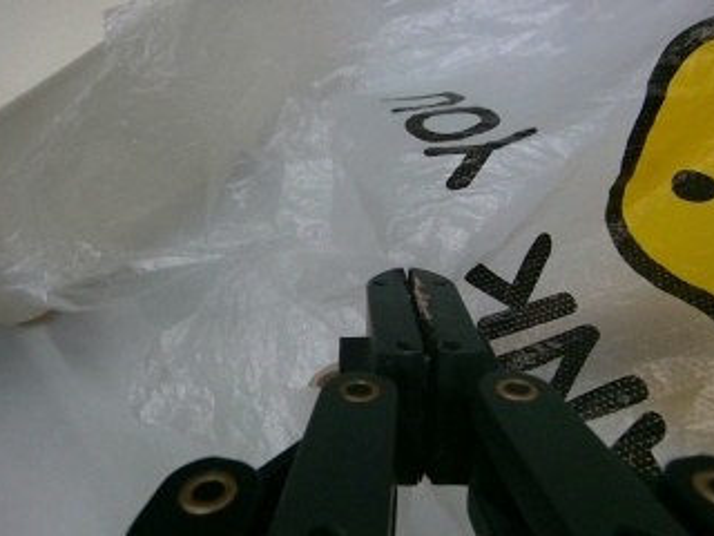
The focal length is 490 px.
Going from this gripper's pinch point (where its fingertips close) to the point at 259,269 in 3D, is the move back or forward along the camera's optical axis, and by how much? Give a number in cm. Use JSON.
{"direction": "forward", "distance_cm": 10.7}

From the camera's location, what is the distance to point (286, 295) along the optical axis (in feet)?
0.68

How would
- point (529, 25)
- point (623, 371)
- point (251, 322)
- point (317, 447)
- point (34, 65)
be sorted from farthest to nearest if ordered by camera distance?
point (34, 65) → point (529, 25) → point (251, 322) → point (623, 371) → point (317, 447)

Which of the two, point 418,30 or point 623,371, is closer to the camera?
point 623,371

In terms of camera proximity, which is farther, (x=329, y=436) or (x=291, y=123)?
(x=291, y=123)

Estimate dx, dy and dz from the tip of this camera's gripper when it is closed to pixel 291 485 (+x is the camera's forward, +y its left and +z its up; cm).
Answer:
(-6.0, 1.6, -1.7)

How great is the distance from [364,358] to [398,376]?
0.040 feet

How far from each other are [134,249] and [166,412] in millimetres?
88

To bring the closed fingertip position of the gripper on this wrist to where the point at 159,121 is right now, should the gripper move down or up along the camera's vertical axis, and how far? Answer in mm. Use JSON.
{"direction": "up", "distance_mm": 72}

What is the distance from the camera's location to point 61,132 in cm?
19.1

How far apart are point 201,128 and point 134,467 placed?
0.503ft

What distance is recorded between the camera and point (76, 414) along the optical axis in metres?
0.20

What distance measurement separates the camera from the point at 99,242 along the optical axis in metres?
0.23

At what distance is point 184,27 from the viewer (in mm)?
204

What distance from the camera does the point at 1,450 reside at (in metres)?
0.20

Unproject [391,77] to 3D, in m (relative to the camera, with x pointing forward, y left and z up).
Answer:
(0.279, -0.020, 0.110)

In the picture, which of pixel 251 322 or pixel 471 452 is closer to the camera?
pixel 471 452

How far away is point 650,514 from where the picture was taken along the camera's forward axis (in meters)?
0.05

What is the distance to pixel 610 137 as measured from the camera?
21.2 centimetres

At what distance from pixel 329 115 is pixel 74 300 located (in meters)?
0.16

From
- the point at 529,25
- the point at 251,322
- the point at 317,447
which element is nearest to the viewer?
the point at 317,447

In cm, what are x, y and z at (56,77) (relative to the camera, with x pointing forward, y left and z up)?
(17.8, 11.1, 7.1)

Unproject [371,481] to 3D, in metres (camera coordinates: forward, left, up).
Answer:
(0.052, -0.002, -0.023)

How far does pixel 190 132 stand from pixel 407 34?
0.14m

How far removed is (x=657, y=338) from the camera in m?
0.16

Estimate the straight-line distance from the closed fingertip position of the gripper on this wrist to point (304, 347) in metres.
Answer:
0.09

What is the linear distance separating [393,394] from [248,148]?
0.22 m
